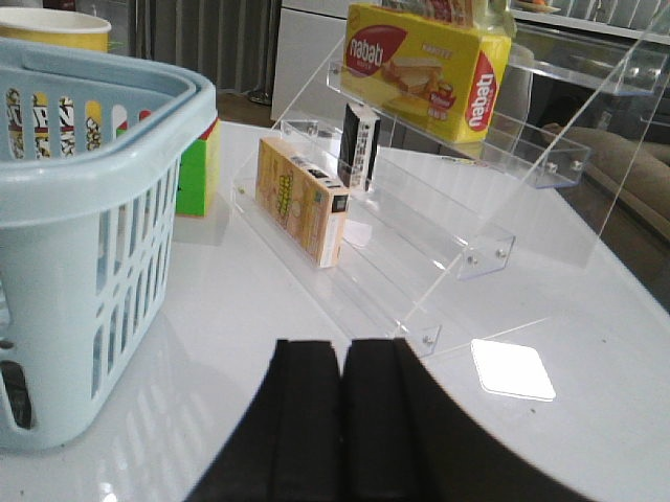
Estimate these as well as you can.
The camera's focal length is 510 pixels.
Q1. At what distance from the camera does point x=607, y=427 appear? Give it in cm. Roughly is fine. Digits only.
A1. 38

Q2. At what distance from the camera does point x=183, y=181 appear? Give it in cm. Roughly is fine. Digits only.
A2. 54

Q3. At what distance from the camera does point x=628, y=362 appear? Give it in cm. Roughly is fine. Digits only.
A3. 45

